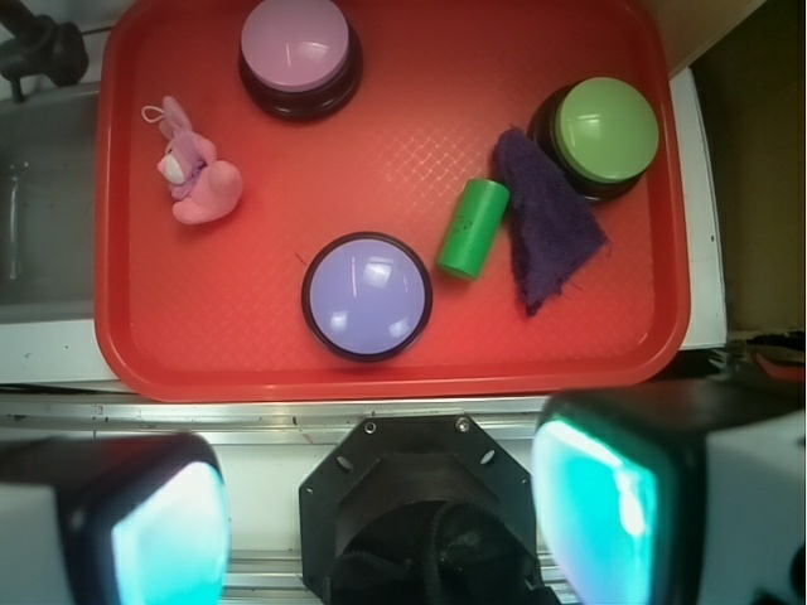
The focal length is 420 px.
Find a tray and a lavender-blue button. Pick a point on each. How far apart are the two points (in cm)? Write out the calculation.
Tray: pixel (378, 366), depth ≈ 28.0 cm
Lavender-blue button: pixel (368, 294), depth ≈ 25.2 cm
Gap across the image ≈ 4.8 cm
Depth gap = 28.0 - 25.2 = 2.8 cm
Straight-line distance = sqrt(gap across the image^2 + depth gap^2) = sqrt(4.8^2 + 2.8^2) = 5.6 cm
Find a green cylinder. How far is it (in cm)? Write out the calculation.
Location: (472, 227)
Edge pixels: (455, 275), (491, 181)
Apparent span = sqrt((491 - 455)^2 + (275 - 181)^2) = 101 px
Actual span ≈ 6.3 cm
Distance from the camera = focal length * actual span / apparent span = 420 * 6.3 / 101 = 26.2 cm
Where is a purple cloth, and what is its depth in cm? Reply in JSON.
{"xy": [544, 217], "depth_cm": 26.7}
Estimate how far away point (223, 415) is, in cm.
27.5
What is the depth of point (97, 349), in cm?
28.1
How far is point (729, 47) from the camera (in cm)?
27.6
